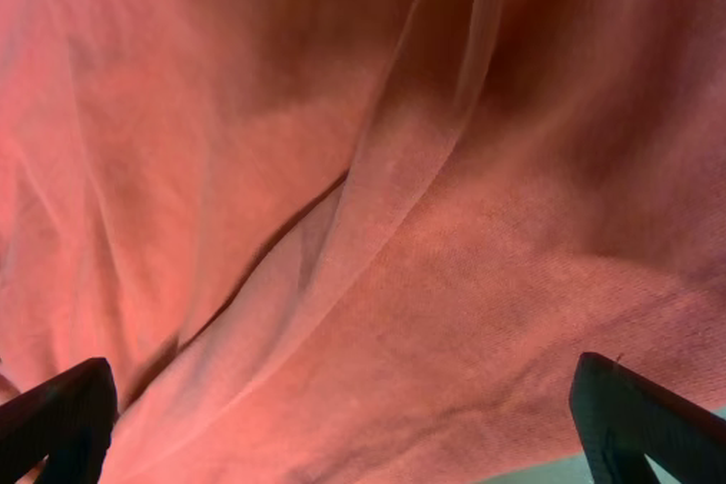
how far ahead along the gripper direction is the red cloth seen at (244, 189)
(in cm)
Around 8.8 centimeters forward.
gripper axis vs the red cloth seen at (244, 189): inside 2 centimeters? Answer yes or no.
No
